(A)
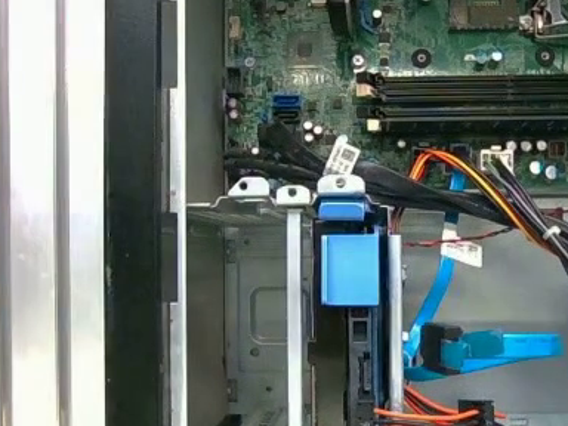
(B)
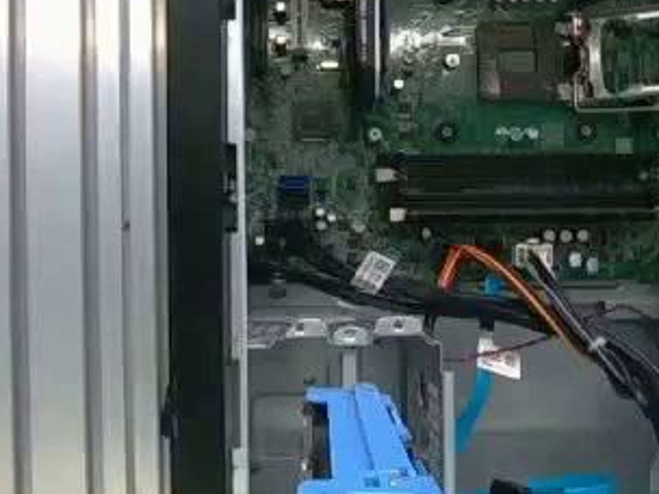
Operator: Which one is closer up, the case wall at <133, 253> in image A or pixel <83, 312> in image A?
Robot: The case wall at <133, 253> in image A is nearer the lens.
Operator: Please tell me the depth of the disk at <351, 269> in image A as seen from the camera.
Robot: 21.4cm, roughly.
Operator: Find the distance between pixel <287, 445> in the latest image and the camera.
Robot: I'd say 46.9cm.
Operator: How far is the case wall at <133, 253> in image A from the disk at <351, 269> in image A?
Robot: Close to 7.7cm.
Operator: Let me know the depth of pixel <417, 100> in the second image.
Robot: 46.3cm.
